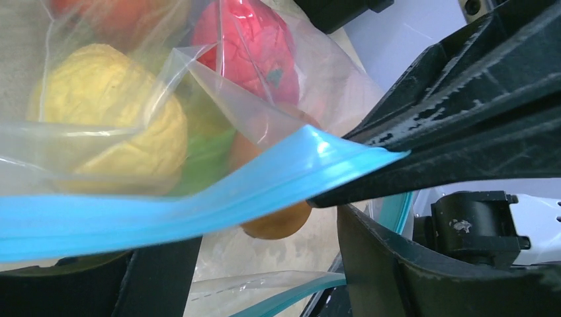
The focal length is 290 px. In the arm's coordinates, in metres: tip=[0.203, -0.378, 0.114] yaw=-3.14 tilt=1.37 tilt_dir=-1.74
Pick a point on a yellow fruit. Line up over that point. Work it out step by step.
Yellow fruit: pixel (102, 92)
Going straight down, the gripper lands at: (186, 236)
Error right in the image ≈ -0.084 m
Error up in the image ≈ 0.063 m
Image right, in the arm's axes = (cos(yaw), sin(yaw)) = (cos(-3.14), sin(-3.14)) = (-1.000, -0.002)
Image up, in the arm's axes = (-sin(yaw), cos(yaw)) = (0.002, -1.000)
Move = error right × image right + error up × image up = -0.084 × (-1.000, -0.002) + 0.063 × (0.002, -1.000) = (0.084, -0.063) m
Goal = tip + move = (0.203, -0.378) + (0.084, -0.063) = (0.287, -0.441) m
Length of the move = √(0.084² + (-0.063)²) = 0.105 m
Lined up to begin with (within 0.02 m)? 0.105 ≥ 0.02, so no
